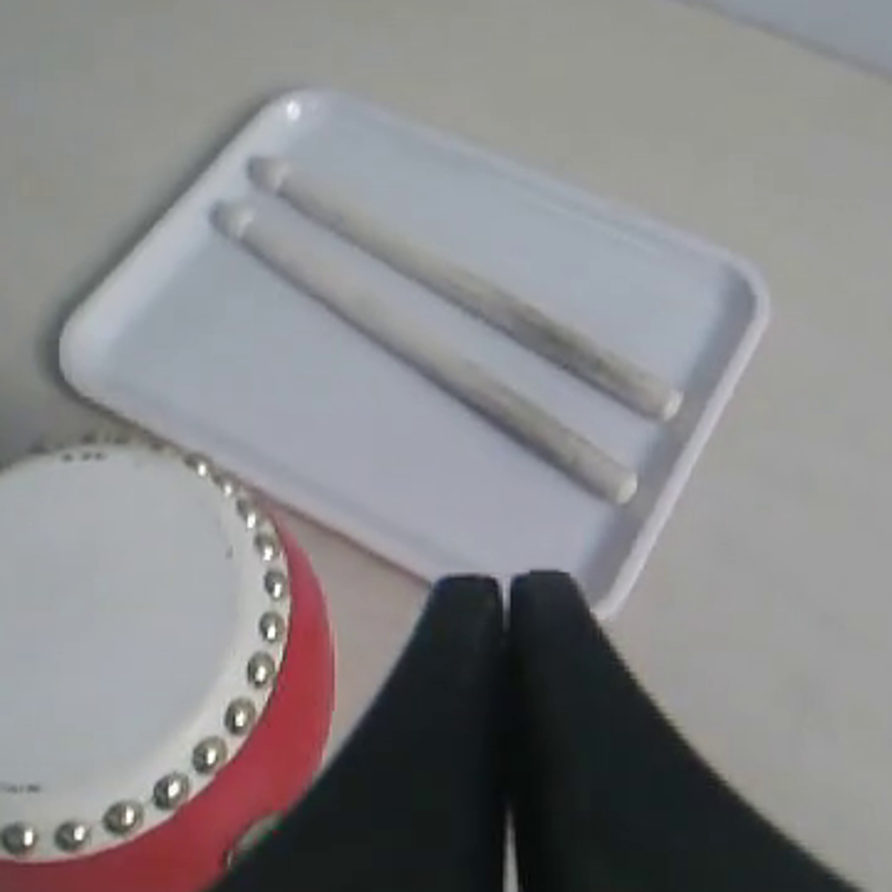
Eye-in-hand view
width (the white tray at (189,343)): 0.267 metres
